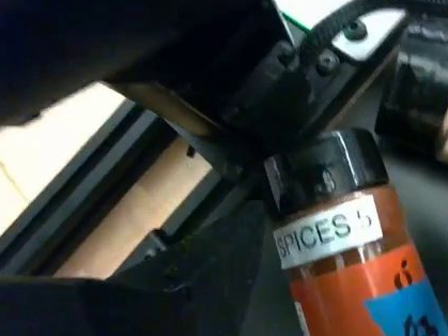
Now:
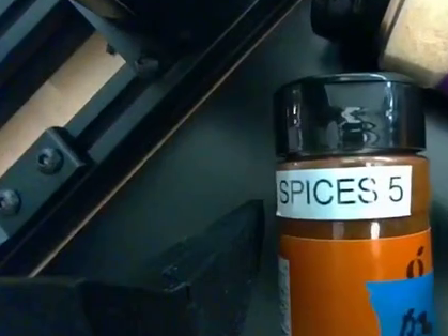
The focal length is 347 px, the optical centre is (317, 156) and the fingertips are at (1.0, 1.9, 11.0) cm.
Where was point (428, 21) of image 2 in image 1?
out of view
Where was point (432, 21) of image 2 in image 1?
out of view
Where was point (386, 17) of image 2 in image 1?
[444, 124]
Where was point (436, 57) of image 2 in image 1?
out of view
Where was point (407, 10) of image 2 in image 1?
out of view
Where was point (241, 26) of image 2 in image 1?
[307, 133]
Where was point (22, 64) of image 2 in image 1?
[121, 173]
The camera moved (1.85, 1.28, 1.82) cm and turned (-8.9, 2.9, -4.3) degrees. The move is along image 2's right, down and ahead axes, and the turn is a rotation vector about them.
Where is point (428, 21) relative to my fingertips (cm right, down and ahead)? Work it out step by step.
Same point in image 1: out of view, so can't triangulate
Estimated depth ~ 9.1 cm
Right of the camera = (x - centre x) * depth / focal length = (428 - 317) * 9.1 / 347 = 2.9 cm
Down from the camera = (y - centre y) * depth / focal length = (21 - 156) * 9.1 / 347 = -3.5 cm
Offset = (right, down, depth) - fingertips = (2.9, -3.5, 9.1) - (1.0, 1.9, 11.0) = (1.9, -5.4, -1.9) cm
Would the fingertips close on that exact spot? no
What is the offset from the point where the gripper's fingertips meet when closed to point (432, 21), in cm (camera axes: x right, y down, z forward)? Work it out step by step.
Same point in image 1: out of view, so can't triangulate
Estimated depth ~ 9.0 cm
Right of the camera = (x - centre x) * depth / focal length = (432 - 317) * 9.0 / 347 = 3.0 cm
Down from the camera = (y - centre y) * depth / focal length = (21 - 156) * 9.0 / 347 = -3.5 cm
Offset = (right, down, depth) - fingertips = (3.0, -3.5, 9.0) - (1.0, 1.9, 11.0) = (2.0, -5.4, -2.0) cm
Would the fingertips close on that exact spot? no
